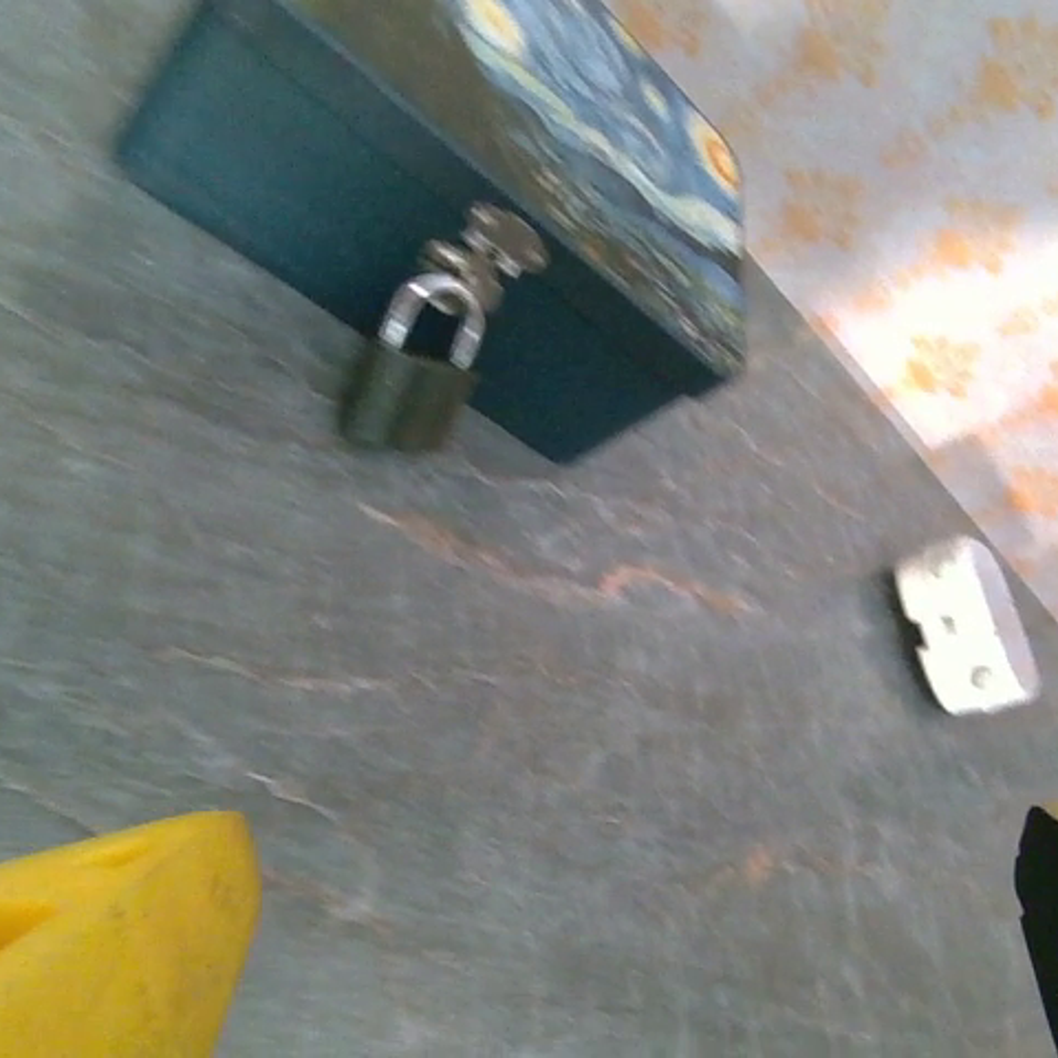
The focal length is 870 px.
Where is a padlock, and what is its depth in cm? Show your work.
Pixel: (404, 397)
Edges: (376, 448), (465, 284)
Span in pixels = sqrt((465 - 376)^2 + (448 - 284)^2) = 187 px
Actual span ≈ 5.3 cm
Depth = focal length * actual span / span in pixels = 870 * 5.3 / 187 = 24.7 cm
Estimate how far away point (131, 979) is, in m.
0.073
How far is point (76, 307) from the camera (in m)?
0.202
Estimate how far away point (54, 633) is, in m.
0.174
